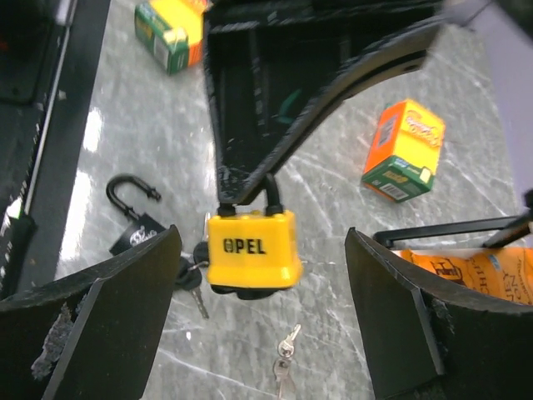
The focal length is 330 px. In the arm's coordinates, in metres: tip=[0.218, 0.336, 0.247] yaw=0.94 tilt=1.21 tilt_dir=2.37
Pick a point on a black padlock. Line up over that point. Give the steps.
Black padlock: at (145, 227)
Going straight down, the gripper lands at: (253, 243)
Offset right in the picture ≈ -0.054 m
Offset up in the picture ≈ 0.046 m
Picture right, in the arm's axes = (cos(yaw), sin(yaw)) = (cos(0.94), sin(0.94)) = (0.590, 0.808)
Picture up, in the arm's axes = (-sin(yaw), cos(yaw)) = (-0.808, 0.590)
Move = offset right × picture right + offset up × picture up = -0.054 × (0.590, 0.808) + 0.046 × (-0.808, 0.590) = (-0.069, -0.016) m
Target = tip + move = (0.218, 0.336) + (-0.069, -0.016) = (0.149, 0.320) m
Length of the move = √((-0.069)² + (-0.016)²) = 0.071 m
Already lined up (within 0.02 m)? 0.071 ≥ 0.02, so no
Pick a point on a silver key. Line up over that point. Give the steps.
Silver key: at (286, 383)
Going straight down, the gripper lands at: (253, 243)
Offset right in the picture ≈ 0.112 m
Offset up in the picture ≈ -0.114 m
Picture right, in the arm's axes = (cos(yaw), sin(yaw)) = (cos(0.94), sin(0.94)) = (0.590, 0.808)
Picture up, in the arm's axes = (-sin(yaw), cos(yaw)) = (-0.808, 0.590)
Move = offset right × picture right + offset up × picture up = 0.112 × (0.590, 0.808) + (-0.114) × (-0.808, 0.590) = (0.158, 0.023) m
Target = tip + move = (0.218, 0.336) + (0.158, 0.023) = (0.376, 0.359) m
Length of the move = √(0.158² + 0.023²) = 0.160 m
Already lined up (within 0.02 m)? 0.160 ≥ 0.02, so no
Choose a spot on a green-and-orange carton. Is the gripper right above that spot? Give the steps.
Green-and-orange carton: at (402, 162)
Going straight down, the gripper lands at: (253, 243)
Offset right in the picture ≈ 0.249 m
Offset up in the picture ≈ 0.149 m
Picture right, in the arm's axes = (cos(yaw), sin(yaw)) = (cos(0.94), sin(0.94)) = (0.590, 0.808)
Picture up, in the arm's axes = (-sin(yaw), cos(yaw)) = (-0.808, 0.590)
Move = offset right × picture right + offset up × picture up = 0.249 × (0.590, 0.808) + 0.149 × (-0.808, 0.590) = (0.027, 0.289) m
Target = tip + move = (0.218, 0.336) + (0.027, 0.289) = (0.245, 0.625) m
Length of the move = √(0.027² + 0.289²) = 0.290 m
Lined up (within 0.02 m)? 0.290 ≥ 0.02, so no
